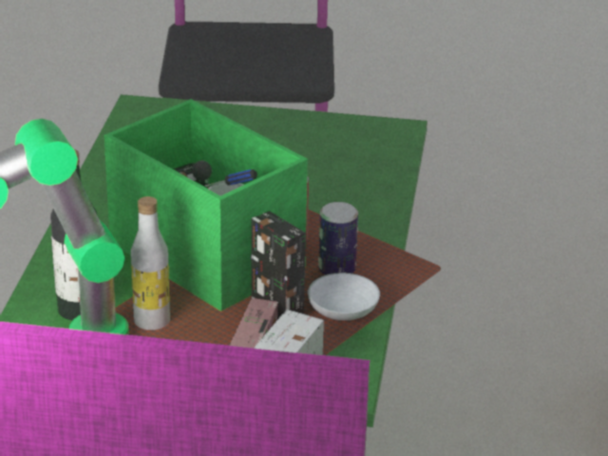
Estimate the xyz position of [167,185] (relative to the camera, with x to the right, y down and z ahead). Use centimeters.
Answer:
(-22.9, -7.1, 271.6)

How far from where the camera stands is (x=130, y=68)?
5.117 metres

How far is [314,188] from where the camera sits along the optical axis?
121.78 inches

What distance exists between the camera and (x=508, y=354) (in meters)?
3.851

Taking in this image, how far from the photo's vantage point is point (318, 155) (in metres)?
3.204

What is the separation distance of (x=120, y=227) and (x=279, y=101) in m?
1.196

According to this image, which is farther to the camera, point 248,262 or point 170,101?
point 170,101

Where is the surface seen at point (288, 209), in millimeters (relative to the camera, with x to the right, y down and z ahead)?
(-27, -32, 2759)

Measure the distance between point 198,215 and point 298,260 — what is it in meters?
0.186

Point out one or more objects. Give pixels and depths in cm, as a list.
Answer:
- box (278,262): 265.4 cm
- bowl (343,295): 277.5 cm

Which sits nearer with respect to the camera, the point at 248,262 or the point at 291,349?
the point at 291,349

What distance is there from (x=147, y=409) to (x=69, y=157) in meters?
0.417

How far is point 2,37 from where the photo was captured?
5.297 metres

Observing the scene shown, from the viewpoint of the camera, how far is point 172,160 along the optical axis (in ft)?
9.635

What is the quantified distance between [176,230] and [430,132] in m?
2.149

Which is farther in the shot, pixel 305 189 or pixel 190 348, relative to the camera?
pixel 305 189

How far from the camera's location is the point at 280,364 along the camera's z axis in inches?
85.28

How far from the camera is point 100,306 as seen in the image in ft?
8.477
